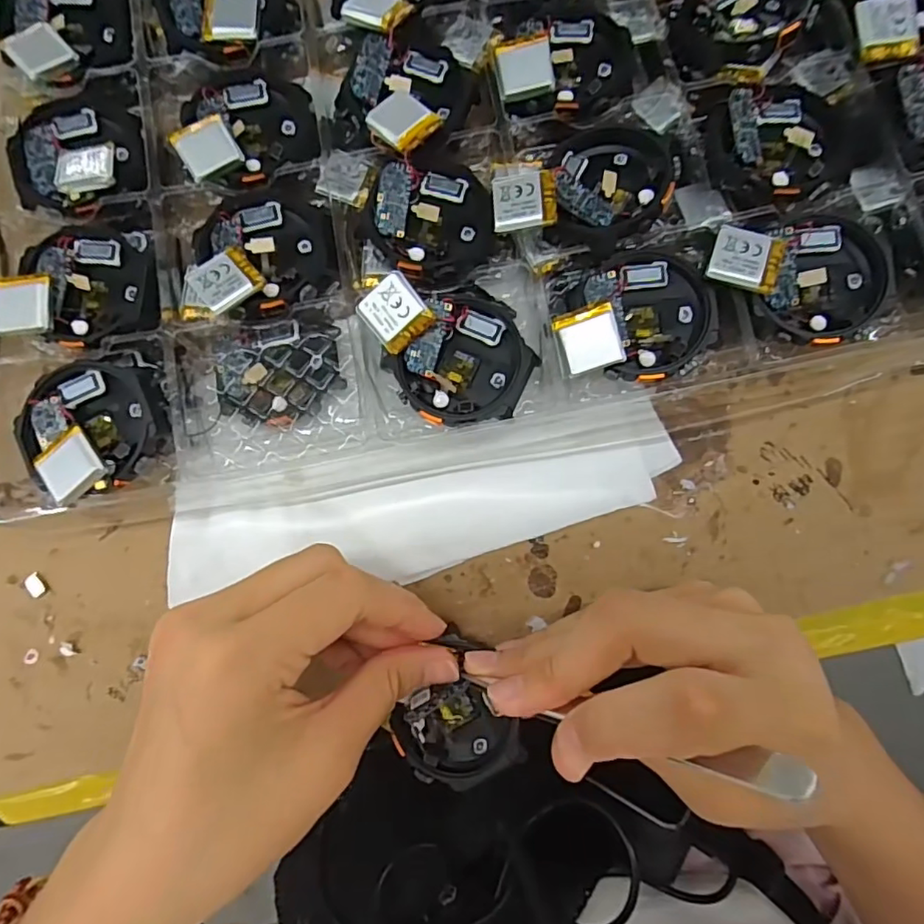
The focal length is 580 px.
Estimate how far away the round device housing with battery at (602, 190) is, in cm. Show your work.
Opposite edges: (542, 169), (675, 169)
Physical size ≈ 5.1 cm
Size in the image = 675 - 542 = 133 px
Distance from the camera = focal length × physical size / size in the image = 580 × 5.1 / 133 = 22.2 cm
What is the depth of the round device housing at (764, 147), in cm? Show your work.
Opposite edges: (704, 147), (842, 147)
Physical size ≈ 5.4 cm
Size in the image = 842 - 704 = 138 px
Distance from the camera = focal length × physical size / size in the image = 580 × 5.4 / 138 = 22.7 cm
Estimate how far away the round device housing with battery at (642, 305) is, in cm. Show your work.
Opposite edges: (551, 308), (716, 308)
Physical size ≈ 6.1 cm
Size in the image = 716 - 551 = 165 px
Distance from the camera = focal length × physical size / size in the image = 580 × 6.1 / 165 = 21.4 cm
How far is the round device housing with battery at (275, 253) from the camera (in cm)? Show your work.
Opposite edges: (192, 253), (336, 253)
Physical size ≈ 5.7 cm
Size in the image = 336 - 192 = 144 px
Distance from the camera = focal length × physical size / size in the image = 580 × 5.7 / 144 = 23.0 cm
